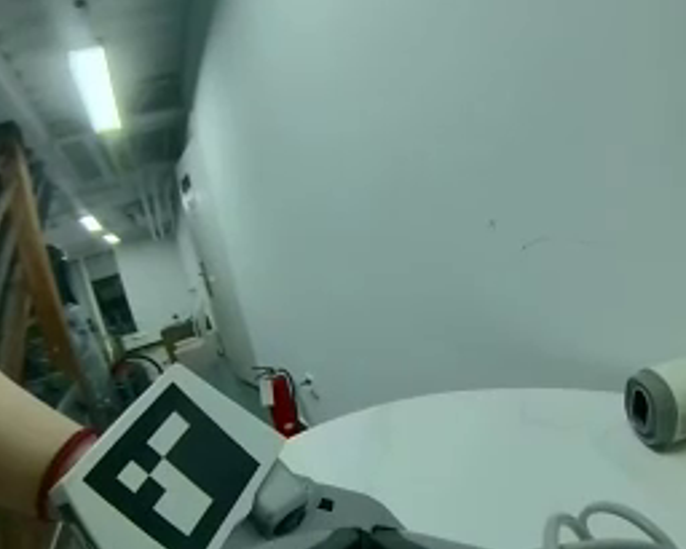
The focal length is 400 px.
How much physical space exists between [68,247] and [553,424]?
4.438 m

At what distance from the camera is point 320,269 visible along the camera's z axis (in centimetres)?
125.6

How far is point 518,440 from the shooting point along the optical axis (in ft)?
1.232

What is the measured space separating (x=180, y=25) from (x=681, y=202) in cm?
279.6

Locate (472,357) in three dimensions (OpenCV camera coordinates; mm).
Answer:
(234, 148, 689)

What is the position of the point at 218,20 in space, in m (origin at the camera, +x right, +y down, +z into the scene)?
(-0.571, -1.160, 1.679)

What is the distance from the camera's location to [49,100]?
2425 millimetres

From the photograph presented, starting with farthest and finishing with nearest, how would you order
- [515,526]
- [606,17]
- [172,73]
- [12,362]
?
[172,73]
[12,362]
[606,17]
[515,526]

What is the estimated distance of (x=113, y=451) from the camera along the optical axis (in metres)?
0.120

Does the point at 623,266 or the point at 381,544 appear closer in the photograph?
the point at 381,544

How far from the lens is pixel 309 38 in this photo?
0.974m

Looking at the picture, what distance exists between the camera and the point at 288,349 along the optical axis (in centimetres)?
184.4

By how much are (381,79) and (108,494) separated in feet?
2.606

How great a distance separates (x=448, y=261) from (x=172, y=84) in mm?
3021

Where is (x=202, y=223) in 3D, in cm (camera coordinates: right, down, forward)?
(-110.7, -41.1, 312.4)

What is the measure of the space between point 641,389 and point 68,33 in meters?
2.876

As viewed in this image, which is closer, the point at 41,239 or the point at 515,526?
the point at 515,526

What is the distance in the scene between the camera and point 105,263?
12.767 ft

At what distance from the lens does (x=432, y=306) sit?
0.772 meters

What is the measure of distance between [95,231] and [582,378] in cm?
433.6

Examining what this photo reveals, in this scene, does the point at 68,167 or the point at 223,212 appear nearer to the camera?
the point at 223,212

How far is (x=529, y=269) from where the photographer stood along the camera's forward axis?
1.751 ft

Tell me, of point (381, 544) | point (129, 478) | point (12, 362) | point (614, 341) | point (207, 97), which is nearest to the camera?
point (381, 544)
